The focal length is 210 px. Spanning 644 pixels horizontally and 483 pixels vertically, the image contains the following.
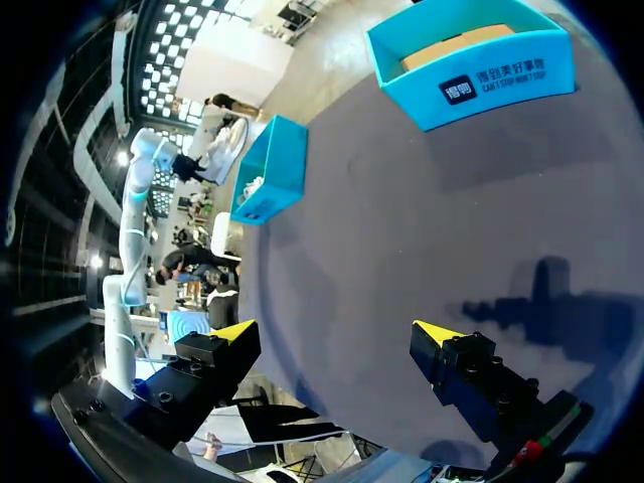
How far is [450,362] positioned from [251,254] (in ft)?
3.174

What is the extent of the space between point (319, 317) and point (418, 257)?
11.54 inches

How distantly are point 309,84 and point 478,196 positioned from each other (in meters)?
3.683

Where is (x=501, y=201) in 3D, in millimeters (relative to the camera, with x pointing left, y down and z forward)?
(-245, -68, 238)

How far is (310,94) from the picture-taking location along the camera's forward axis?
2606 millimetres

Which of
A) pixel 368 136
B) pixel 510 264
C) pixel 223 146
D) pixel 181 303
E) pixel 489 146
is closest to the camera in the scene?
pixel 510 264

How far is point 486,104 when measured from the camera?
0.232 metres

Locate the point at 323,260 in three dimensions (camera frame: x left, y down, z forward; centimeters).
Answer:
(3.1, 3.1, 52.3)

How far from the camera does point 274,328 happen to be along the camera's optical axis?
679 millimetres

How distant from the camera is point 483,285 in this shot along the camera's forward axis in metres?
0.248

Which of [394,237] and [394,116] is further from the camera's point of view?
[394,116]

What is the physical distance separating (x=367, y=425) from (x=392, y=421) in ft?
0.241

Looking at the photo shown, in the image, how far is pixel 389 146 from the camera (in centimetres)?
41.3

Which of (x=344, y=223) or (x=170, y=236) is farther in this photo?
(x=170, y=236)

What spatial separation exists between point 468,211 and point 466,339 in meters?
0.271

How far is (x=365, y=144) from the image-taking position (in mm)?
468

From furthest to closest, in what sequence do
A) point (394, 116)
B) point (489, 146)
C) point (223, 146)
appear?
point (223, 146), point (394, 116), point (489, 146)

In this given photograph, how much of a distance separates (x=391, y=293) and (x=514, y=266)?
8.61 inches

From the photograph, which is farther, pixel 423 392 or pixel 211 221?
pixel 211 221

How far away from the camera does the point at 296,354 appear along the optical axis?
1.848ft

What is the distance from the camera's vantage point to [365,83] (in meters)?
0.501

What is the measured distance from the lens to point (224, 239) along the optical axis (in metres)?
1.958

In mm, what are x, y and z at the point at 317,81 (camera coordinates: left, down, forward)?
(289, -2597, 2542)
